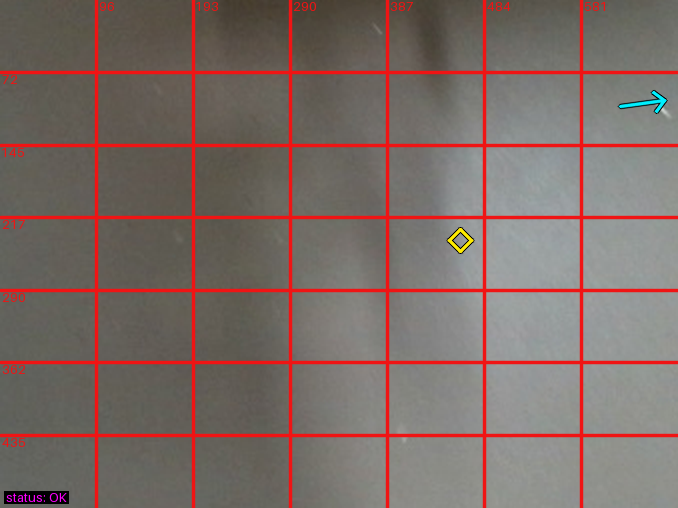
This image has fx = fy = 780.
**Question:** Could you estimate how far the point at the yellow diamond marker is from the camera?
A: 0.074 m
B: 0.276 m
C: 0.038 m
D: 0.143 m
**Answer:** B

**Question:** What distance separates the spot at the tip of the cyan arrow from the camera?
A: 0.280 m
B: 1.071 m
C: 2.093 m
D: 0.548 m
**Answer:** A

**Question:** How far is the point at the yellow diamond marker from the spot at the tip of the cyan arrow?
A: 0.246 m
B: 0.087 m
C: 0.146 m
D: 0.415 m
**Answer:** B

